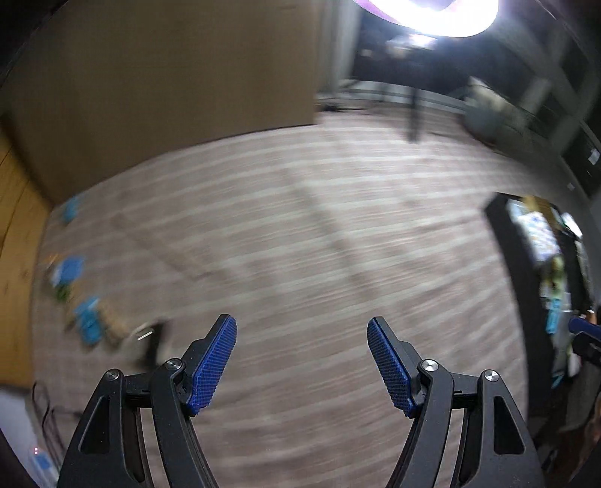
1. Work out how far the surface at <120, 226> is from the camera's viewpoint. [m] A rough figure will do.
0.24 meters, roughly.
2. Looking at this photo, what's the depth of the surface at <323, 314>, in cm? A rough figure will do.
That's 21 centimeters.
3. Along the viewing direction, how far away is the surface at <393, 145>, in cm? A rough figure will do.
Looks like 33 centimeters.
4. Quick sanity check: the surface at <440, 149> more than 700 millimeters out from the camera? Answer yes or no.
No.
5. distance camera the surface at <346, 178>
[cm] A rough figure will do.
Its depth is about 29 centimeters.
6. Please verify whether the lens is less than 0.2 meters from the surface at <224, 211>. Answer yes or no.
No.
